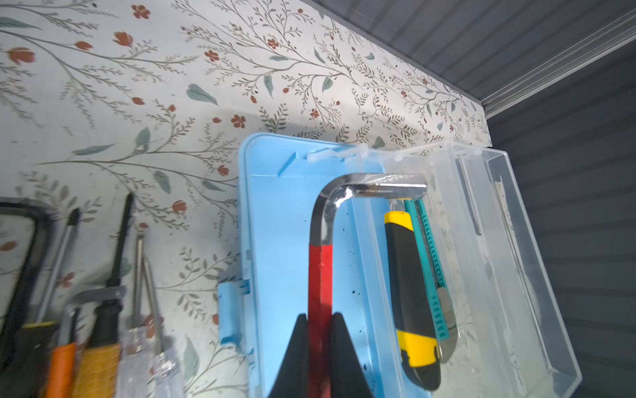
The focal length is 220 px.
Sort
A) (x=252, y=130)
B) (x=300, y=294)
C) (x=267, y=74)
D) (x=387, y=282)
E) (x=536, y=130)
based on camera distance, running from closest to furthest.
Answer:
(x=387, y=282) → (x=300, y=294) → (x=252, y=130) → (x=267, y=74) → (x=536, y=130)

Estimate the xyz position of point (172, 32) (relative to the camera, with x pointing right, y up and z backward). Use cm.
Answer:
(-16.3, 17.4, -24.8)

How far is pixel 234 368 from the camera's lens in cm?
19.9

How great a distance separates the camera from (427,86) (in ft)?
1.58

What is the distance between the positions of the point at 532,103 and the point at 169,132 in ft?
2.57

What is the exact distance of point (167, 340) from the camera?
0.18m

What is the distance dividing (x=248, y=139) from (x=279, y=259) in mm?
121

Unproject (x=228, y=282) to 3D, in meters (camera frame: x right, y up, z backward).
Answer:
(-0.083, -0.071, -0.204)

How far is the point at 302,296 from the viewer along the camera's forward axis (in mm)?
240

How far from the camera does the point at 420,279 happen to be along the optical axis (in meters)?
0.21

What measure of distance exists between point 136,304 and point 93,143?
0.13m

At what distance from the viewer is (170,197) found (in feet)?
0.68

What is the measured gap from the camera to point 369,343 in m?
0.26

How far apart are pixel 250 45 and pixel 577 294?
738 mm

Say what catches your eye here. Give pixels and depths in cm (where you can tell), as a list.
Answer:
- red hex key [320,269]: 9.2 cm
- clear lid [499,241]

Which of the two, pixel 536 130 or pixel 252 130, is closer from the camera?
pixel 252 130

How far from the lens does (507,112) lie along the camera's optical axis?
0.61 metres

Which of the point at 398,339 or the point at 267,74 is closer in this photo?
the point at 398,339
